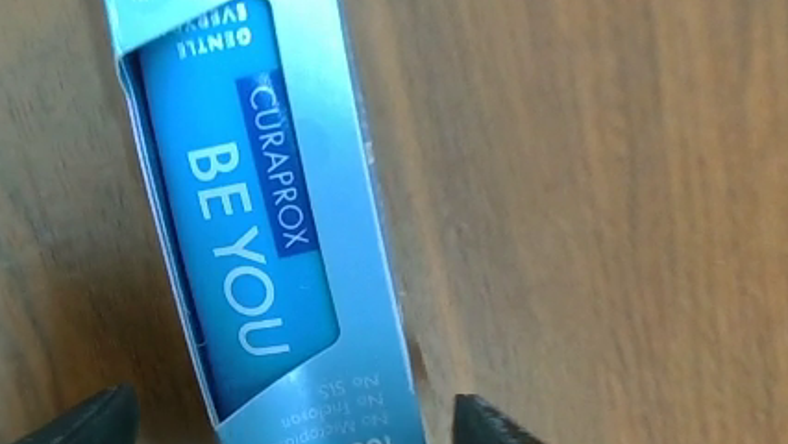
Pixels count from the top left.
the blue toothpaste length: 6.4 cm
object width the blue toothpaste: 2.4 cm
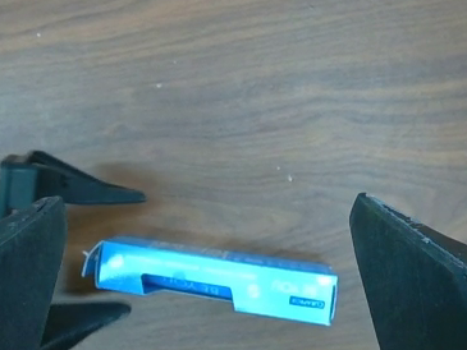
the blue carton length: 17.1 cm
